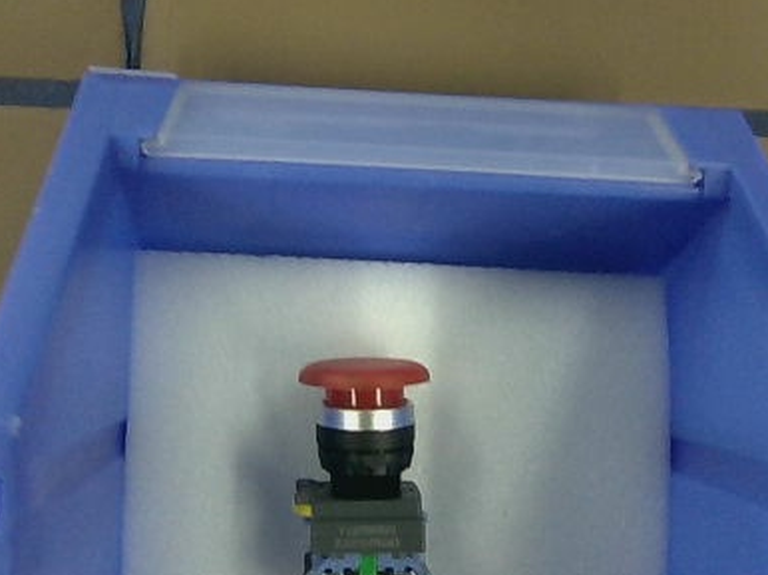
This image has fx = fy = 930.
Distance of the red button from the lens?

Approx. 10.3 inches.

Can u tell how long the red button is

Approx. 1.3 inches.

